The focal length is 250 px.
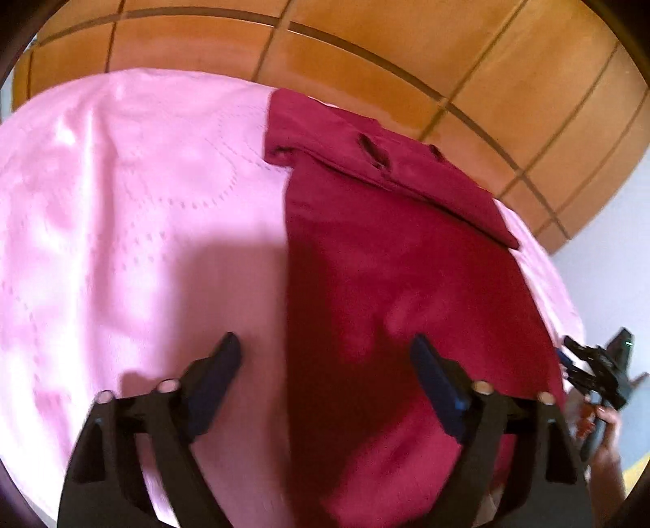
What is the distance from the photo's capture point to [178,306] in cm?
10.8

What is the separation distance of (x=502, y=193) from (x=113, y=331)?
0.886 m

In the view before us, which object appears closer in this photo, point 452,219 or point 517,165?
point 452,219

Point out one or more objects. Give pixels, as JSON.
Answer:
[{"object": "pink bedspread", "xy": [134, 227]}, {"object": "wooden panelled headboard", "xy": [365, 53]}]

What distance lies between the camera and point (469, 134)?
0.476 metres

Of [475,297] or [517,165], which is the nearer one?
[475,297]

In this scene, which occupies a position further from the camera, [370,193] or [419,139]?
[419,139]

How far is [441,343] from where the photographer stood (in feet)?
0.521

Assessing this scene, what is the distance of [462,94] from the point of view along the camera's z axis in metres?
0.394

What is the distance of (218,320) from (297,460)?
0.257ft

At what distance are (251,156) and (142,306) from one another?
152 mm

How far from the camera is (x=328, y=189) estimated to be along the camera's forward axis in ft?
0.653

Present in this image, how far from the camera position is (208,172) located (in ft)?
0.530

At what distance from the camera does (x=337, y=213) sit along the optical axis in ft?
0.612

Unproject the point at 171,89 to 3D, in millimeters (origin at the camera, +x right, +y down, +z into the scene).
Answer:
(-193, -230, 208)

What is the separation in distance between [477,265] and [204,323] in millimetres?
273

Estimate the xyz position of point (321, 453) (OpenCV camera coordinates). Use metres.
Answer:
(-0.001, 0.087, 0.098)

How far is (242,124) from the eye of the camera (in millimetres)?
216
